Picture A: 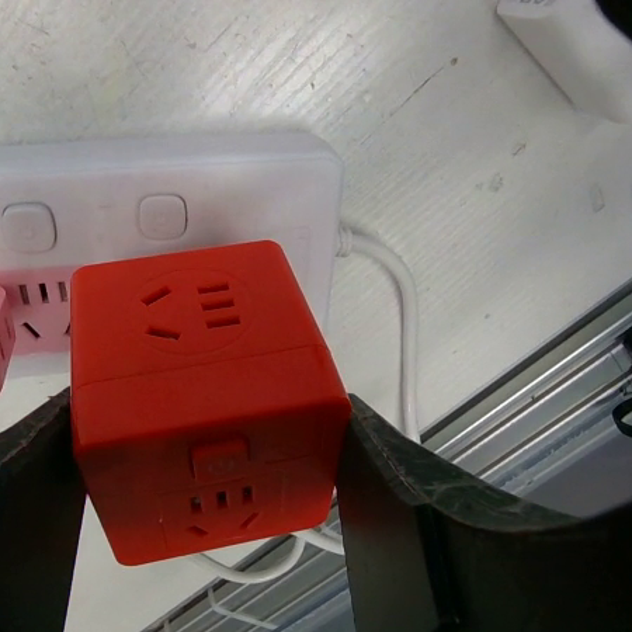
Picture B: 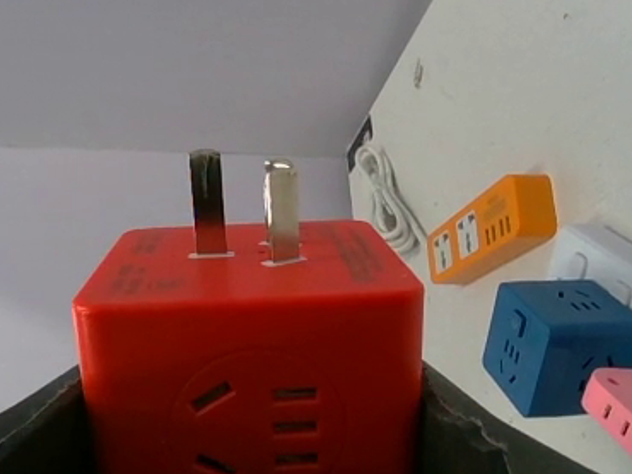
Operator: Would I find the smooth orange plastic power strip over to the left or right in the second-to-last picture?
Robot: left
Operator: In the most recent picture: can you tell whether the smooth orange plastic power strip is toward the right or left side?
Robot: right
